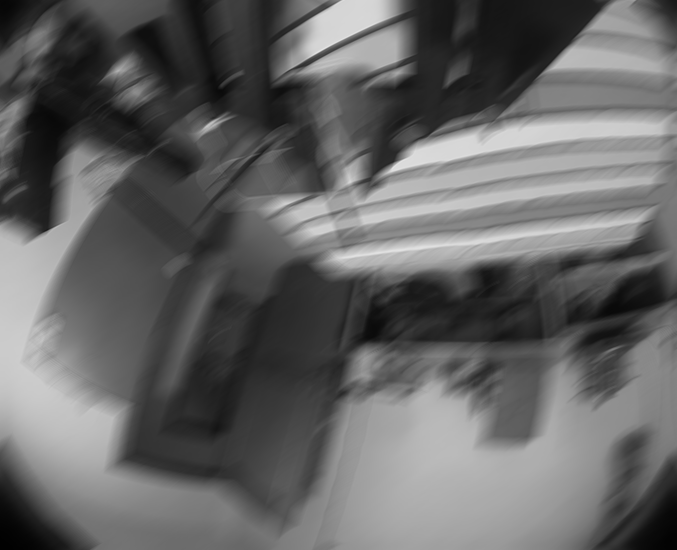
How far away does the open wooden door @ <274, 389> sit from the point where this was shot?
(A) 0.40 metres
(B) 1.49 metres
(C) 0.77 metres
B
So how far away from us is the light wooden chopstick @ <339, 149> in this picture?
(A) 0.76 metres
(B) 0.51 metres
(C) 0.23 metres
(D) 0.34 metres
C
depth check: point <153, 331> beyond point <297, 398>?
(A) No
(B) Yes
A
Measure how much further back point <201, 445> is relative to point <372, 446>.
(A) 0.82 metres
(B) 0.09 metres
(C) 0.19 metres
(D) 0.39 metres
A
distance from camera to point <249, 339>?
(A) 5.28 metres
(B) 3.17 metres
B
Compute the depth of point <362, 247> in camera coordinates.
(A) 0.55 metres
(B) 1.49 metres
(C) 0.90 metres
A
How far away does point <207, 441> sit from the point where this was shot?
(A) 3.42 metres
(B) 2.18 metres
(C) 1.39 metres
B
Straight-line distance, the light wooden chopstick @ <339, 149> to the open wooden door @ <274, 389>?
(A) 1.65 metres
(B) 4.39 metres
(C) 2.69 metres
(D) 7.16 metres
A
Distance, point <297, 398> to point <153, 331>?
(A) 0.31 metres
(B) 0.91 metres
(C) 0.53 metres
B
